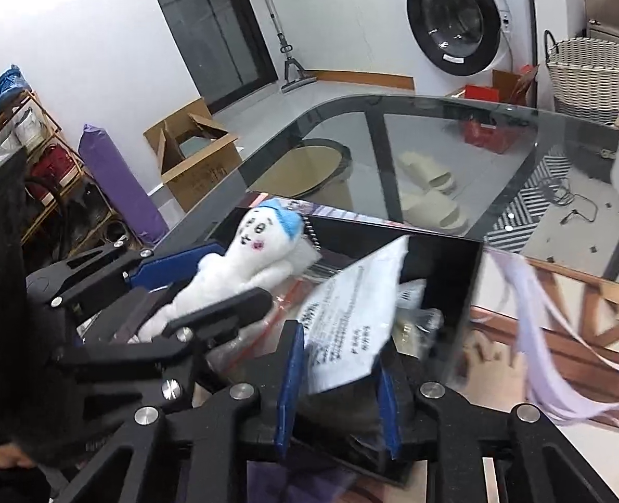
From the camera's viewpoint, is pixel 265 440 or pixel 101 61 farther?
pixel 101 61

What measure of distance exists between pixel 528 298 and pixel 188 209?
1.347 m

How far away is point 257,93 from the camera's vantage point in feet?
7.123

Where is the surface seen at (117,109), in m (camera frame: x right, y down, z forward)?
(-0.894, -0.643, 1.163)

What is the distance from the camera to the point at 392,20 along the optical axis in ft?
4.102

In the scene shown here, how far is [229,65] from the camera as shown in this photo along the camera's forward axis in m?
1.970

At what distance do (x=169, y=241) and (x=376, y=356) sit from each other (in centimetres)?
35.9

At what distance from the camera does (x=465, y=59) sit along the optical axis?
973 mm

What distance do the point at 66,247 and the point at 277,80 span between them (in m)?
1.904

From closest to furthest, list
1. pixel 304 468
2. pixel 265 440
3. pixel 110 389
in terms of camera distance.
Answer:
pixel 265 440, pixel 110 389, pixel 304 468

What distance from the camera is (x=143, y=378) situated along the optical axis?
113 mm

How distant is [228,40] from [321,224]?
231.5 centimetres

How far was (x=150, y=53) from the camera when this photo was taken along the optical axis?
111.7cm

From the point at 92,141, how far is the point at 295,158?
3.037 feet

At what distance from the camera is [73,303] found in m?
0.134

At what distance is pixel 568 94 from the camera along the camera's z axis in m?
0.619

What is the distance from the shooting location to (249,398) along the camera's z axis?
0.075m

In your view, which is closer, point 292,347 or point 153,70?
point 292,347

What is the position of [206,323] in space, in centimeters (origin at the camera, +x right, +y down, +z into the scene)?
(-4.6, 3.2, 13.5)

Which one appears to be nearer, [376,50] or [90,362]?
[90,362]

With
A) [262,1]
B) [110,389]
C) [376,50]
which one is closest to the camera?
[110,389]

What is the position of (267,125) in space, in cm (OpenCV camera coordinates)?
(-25.7, -74.7, 178.1)

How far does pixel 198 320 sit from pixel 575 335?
0.223 metres
